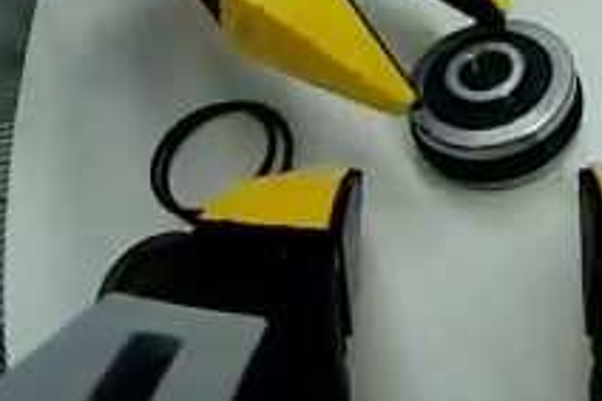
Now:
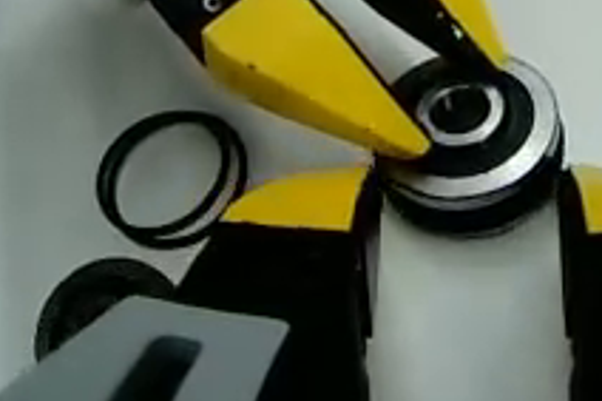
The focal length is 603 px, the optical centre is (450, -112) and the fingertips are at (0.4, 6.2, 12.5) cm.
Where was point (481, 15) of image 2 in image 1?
out of view
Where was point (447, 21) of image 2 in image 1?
out of view
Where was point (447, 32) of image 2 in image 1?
out of view
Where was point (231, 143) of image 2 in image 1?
[277, 128]
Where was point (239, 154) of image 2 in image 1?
[285, 138]
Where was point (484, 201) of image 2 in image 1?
[505, 151]
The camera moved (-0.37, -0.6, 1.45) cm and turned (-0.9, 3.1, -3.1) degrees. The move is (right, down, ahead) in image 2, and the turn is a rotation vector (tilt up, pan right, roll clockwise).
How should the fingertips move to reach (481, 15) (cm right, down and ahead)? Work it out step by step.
Same point in image 1: out of view, so can't triangulate
Depth ~ 13.7 cm
Right of the camera = (x - centre x) * depth / focal length = (481 - 450) * 13.7 / 603 = 0.7 cm
Down from the camera = (y - centre y) * depth / focal length = (15 - (-112)) * 13.7 / 603 = 2.9 cm
From the fingertips = (right, down, depth) - fingertips = (0.7, 2.9, 13.7) - (0.4, 6.2, 12.5) = (0.3, -3.3, 1.2) cm
Between the fingers? no
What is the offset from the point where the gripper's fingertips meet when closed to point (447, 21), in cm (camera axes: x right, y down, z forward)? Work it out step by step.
Same point in image 1: out of view, so can't triangulate
Depth ~ 13.5 cm
Right of the camera = (x - centre x) * depth / focal length = (447 - 450) * 13.5 / 603 = -0.1 cm
Down from the camera = (y - centre y) * depth / focal length = (21 - (-112)) * 13.5 / 603 = 3.0 cm
From the fingertips = (right, down, depth) - fingertips = (-0.1, 3.0, 13.5) - (0.4, 6.2, 12.5) = (-0.5, -3.2, 1.0) cm
Between the fingers? no
